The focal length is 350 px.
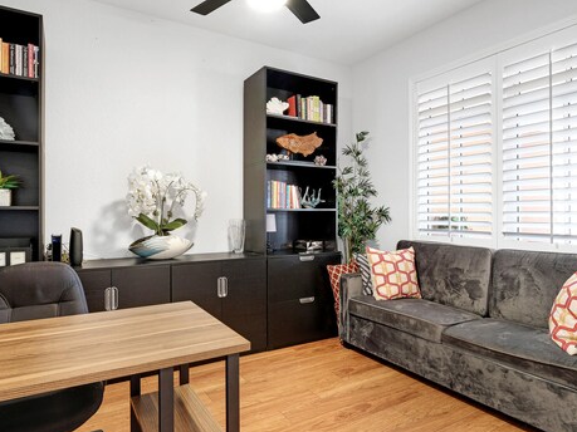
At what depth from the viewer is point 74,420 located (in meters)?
1.21

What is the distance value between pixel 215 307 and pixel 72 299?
4.52ft

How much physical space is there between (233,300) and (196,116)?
1681mm

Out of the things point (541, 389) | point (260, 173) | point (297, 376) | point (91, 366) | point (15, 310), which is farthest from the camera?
point (260, 173)

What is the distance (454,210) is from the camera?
3.22m

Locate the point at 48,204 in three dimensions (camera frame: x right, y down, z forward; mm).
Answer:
(-1820, -91, 2478)

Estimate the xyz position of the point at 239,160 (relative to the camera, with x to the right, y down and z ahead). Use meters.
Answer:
(-0.49, -0.55, 3.37)

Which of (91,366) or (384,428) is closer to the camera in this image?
(91,366)

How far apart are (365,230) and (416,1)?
2.06 m

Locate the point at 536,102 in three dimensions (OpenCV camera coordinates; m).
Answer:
(1.75, -0.82, 2.70)

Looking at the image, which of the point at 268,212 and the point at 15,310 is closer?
the point at 15,310

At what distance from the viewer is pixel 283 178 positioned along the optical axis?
364 centimetres

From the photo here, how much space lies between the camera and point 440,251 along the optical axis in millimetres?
3034

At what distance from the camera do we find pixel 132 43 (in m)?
2.81

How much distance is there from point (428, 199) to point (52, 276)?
3.07 metres

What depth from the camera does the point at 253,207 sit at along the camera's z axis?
3237mm

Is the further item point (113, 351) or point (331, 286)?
point (331, 286)

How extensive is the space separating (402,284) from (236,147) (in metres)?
1.90

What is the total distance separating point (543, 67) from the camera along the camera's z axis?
8.73ft

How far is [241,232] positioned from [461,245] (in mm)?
1876

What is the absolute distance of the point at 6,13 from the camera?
2.04 m

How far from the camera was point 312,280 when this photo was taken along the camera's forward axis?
330 centimetres

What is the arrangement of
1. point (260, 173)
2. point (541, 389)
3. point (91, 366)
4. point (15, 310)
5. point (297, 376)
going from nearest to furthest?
point (91, 366) < point (15, 310) < point (541, 389) < point (297, 376) < point (260, 173)
